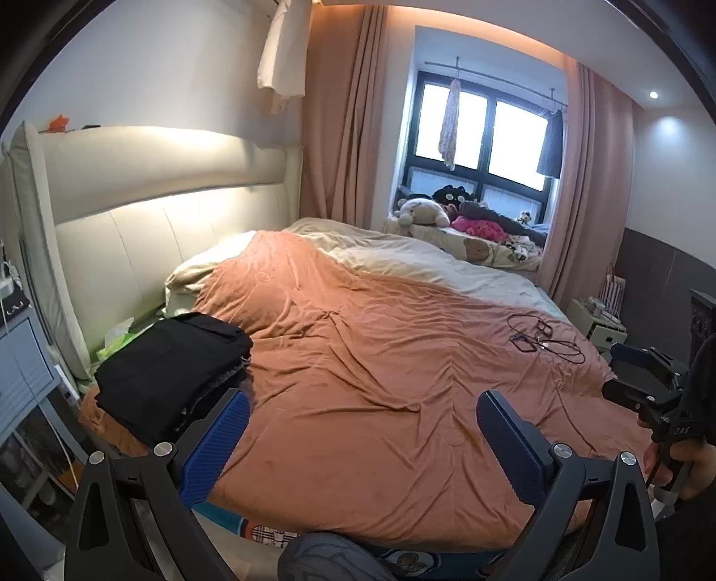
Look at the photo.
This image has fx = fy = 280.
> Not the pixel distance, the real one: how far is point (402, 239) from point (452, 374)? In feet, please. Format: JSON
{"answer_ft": 3.5}
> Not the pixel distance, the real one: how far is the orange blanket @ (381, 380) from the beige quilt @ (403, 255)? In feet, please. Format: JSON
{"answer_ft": 2.9}
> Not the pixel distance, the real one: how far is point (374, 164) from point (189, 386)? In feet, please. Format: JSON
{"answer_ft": 5.6}
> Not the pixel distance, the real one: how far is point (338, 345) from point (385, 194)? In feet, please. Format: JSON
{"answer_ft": 4.4}
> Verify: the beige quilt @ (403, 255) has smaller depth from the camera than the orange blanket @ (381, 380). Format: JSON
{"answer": false}
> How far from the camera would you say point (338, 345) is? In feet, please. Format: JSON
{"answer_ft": 2.5}
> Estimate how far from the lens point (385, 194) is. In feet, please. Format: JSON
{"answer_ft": 5.7}
